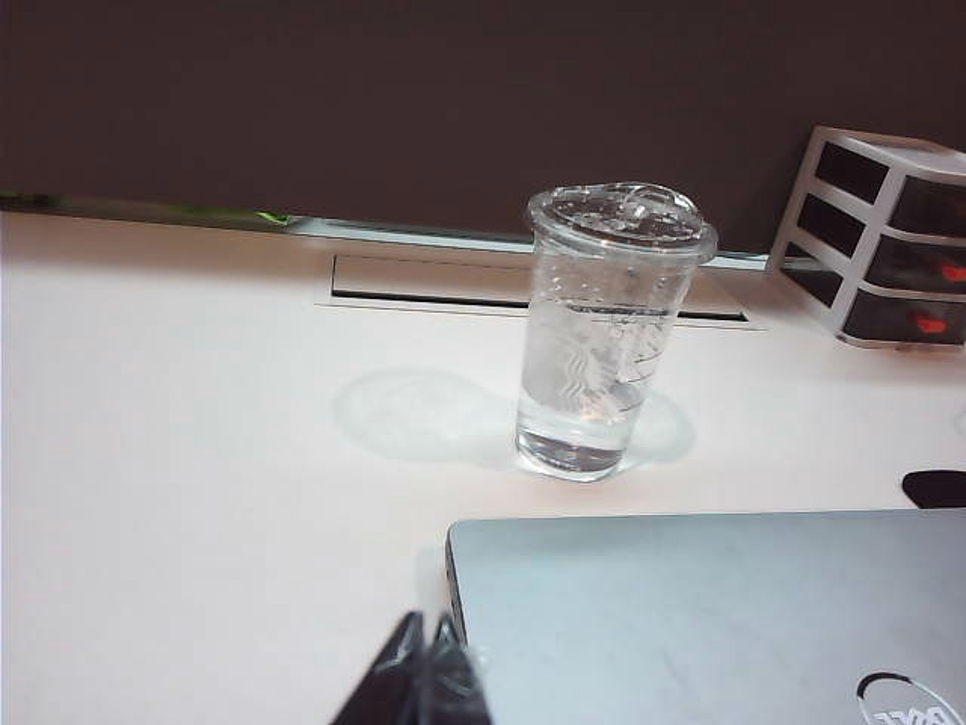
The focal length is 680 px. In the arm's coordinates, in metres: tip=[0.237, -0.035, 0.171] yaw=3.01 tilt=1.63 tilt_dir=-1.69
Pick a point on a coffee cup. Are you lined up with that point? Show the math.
Coffee cup: pixel (604, 348)
Going straight down, the gripper lands: below the picture
Gap right in the picture: about 0.068 m
Gap up in the picture: about 0.241 m
Picture right, in the arm's axes = (cos(yaw), sin(yaw)) = (cos(3.01), sin(3.01)) = (-0.991, 0.131)
Picture up, in the arm's axes = (-sin(yaw), cos(yaw)) = (-0.131, -0.991)
Move = gap right * picture right + gap up * picture up = 0.068 * (-0.991, 0.131) + 0.241 * (-0.131, -0.991) = (-0.099, -0.230) m
Goal = tip + move = (0.237, -0.035) + (-0.099, -0.230) = (0.138, -0.265) m
Length of the move = sqrt((-0.099)^2 + (-0.230)^2) = 0.250 m
Lined up (within 0.02 m)? 0.250 >= 0.02, so no
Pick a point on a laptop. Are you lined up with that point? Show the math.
Laptop: pixel (710, 612)
Going straight down, the gripper lands: below the picture
Gap right in the picture: about 0.114 m
Gap up in the picture: about 0.146 m
Picture right, in the arm's axes = (cos(yaw), sin(yaw)) = (cos(3.01), sin(3.01)) = (-0.991, 0.131)
Picture up, in the arm's axes = (-sin(yaw), cos(yaw)) = (-0.131, -0.991)
Move = gap right * picture right + gap up * picture up = 0.114 * (-0.991, 0.131) + 0.146 * (-0.131, -0.991) = (-0.132, -0.130) m
Goal = tip + move = (0.237, -0.035) + (-0.132, -0.130) = (0.105, -0.165) m
Length of the move = sqrt((-0.132)^2 + (-0.130)^2) = 0.185 m
Lined up (within 0.02 m)? 0.185 >= 0.02, so no
